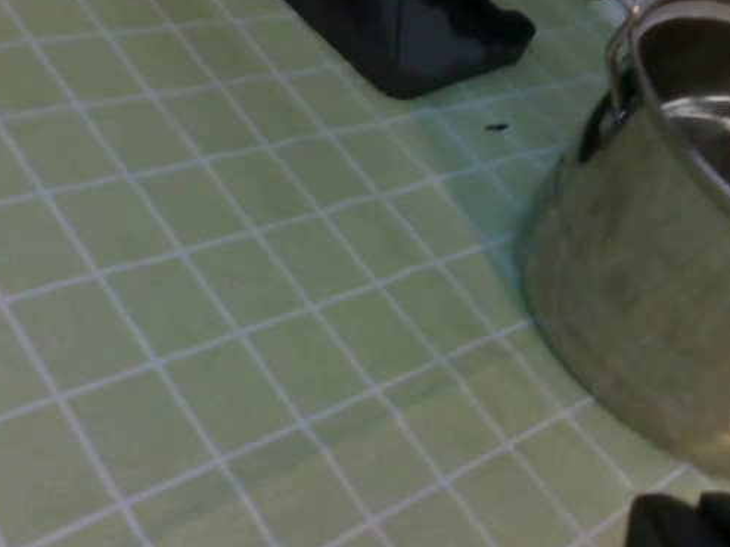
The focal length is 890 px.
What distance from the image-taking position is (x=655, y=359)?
380 millimetres

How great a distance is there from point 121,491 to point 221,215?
0.461 feet

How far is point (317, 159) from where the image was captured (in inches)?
17.45

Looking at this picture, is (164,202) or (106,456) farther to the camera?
(164,202)

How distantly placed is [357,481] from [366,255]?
0.117 meters

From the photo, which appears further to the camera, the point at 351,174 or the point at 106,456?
the point at 351,174

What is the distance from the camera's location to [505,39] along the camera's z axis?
1.867 ft

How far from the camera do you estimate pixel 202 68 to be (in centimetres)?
45.3

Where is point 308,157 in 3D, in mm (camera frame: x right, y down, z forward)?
(-28, -57, 442)

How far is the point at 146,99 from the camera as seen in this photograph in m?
0.426

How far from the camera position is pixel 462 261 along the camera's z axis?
1.429ft

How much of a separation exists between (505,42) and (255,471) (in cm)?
34.9

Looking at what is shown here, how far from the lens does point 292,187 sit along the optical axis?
425mm

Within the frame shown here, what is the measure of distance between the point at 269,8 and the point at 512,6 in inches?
7.18

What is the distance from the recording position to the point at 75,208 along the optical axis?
0.371 metres

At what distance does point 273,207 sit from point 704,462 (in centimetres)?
22.6

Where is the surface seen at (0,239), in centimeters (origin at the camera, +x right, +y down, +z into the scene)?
(-14.2, -1.3, 34.7)

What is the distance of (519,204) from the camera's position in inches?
18.93

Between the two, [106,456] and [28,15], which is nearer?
[106,456]

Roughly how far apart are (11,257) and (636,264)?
0.248 metres

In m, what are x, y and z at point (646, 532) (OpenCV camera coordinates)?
(0.034, 0.031, 0.108)
